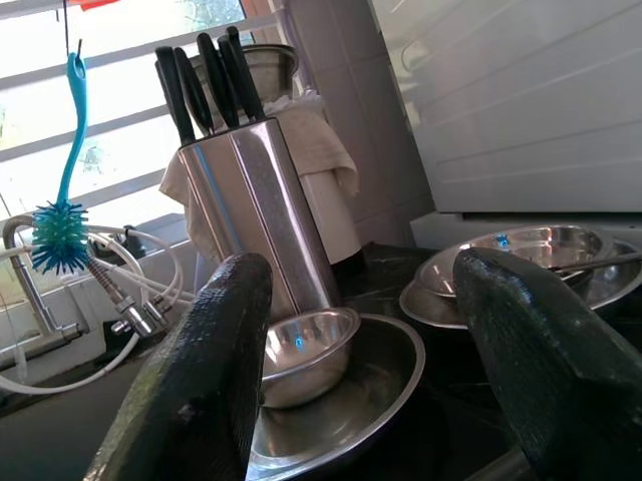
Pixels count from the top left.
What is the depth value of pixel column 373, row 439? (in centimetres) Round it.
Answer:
22 centimetres
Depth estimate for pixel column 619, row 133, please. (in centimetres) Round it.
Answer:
35 centimetres
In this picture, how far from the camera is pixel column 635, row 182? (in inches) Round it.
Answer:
14 inches
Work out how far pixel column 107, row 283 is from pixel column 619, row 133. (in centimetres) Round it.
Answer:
56 centimetres
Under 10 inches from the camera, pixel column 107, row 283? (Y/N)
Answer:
N
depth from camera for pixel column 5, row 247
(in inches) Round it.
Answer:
23 inches
